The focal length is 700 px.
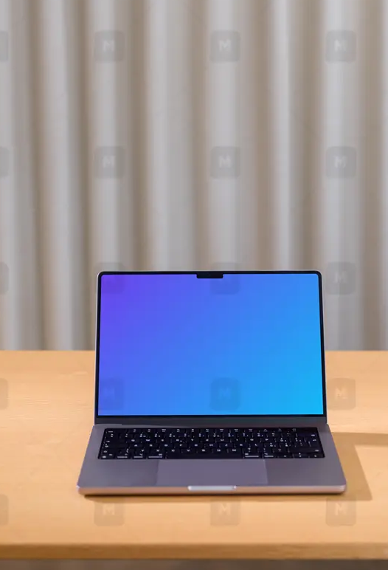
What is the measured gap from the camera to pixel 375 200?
2.38m

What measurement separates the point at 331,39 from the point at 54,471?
186 centimetres

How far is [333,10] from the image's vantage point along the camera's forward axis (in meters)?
2.28

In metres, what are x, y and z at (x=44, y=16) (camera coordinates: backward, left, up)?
(-2.34, 0.50, 0.89)

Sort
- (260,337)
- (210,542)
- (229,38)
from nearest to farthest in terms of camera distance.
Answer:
(210,542) → (260,337) → (229,38)

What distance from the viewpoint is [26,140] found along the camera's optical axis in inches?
96.0

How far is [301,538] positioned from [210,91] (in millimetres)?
1856

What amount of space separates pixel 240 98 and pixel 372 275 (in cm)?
76

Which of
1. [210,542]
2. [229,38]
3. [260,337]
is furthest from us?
[229,38]

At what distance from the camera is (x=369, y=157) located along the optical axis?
7.77ft

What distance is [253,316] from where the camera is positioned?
1.04 metres

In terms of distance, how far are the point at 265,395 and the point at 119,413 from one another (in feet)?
0.69

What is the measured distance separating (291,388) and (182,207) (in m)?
1.50

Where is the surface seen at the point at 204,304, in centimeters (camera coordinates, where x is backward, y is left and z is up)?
(-104, -2, -3)

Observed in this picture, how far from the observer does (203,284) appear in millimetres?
1052

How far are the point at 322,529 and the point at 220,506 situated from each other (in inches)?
4.8

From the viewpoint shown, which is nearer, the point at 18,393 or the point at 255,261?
the point at 18,393

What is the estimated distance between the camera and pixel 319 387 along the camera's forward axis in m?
1.00

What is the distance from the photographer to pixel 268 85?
91.6 inches

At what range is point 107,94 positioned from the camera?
2351 millimetres

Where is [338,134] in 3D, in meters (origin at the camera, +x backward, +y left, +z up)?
(-2.35, -0.49, 0.51)

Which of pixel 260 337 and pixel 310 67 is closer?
pixel 260 337

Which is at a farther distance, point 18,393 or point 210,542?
point 18,393
